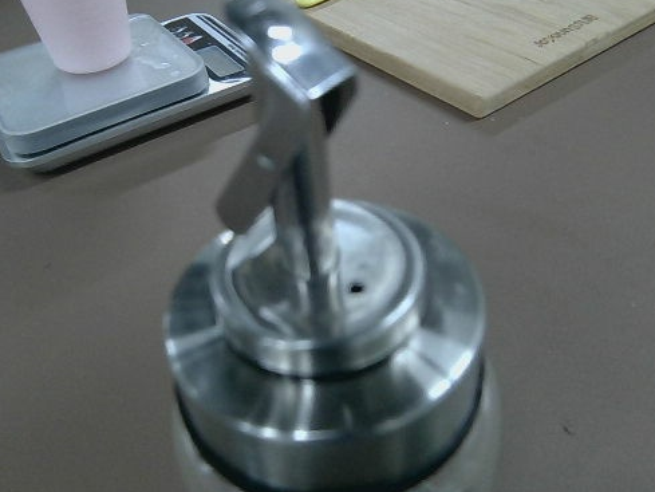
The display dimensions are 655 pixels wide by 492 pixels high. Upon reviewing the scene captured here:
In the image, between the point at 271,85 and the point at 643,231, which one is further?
the point at 643,231

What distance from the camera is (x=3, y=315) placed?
32.6cm

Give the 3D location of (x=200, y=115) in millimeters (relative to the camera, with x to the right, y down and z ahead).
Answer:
(-95, -97, 458)

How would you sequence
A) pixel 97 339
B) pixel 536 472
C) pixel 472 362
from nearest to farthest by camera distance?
pixel 472 362 < pixel 536 472 < pixel 97 339

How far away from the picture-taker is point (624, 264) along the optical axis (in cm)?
31.9

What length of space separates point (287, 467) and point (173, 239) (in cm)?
28.8

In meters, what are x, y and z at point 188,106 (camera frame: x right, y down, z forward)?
(-0.100, -0.100, 0.436)

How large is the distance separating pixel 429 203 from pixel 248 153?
0.294m

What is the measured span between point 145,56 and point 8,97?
3.90 inches

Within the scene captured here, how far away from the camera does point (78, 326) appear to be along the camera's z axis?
31.6 cm

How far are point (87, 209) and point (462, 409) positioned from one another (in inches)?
13.47

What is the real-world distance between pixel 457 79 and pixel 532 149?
0.256 ft

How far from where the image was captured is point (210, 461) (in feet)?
0.300

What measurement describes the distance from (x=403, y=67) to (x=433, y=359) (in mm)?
407

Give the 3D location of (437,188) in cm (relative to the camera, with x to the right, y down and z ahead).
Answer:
(6.6, -3.5, 37.5)

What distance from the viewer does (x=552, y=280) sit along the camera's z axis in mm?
315

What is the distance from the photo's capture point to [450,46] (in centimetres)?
47.1

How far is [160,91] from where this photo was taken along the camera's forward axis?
421mm

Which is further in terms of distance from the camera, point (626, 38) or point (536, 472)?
point (626, 38)

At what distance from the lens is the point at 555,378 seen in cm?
27.4

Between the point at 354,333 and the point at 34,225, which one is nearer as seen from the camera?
the point at 354,333

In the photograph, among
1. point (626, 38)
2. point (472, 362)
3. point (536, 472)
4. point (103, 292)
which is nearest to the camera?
point (472, 362)

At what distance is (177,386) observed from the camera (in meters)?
0.090
